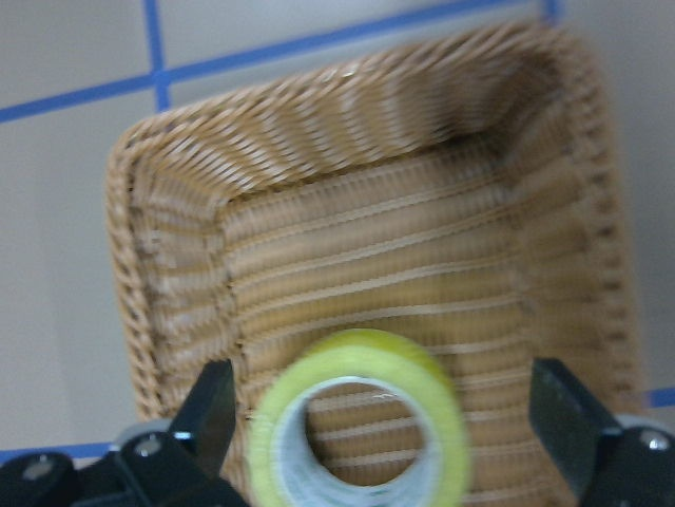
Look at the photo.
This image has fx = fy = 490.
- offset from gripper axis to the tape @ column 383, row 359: 0.2 inches to the right and 1.3 inches down
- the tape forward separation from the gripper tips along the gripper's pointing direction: 3.4 inches
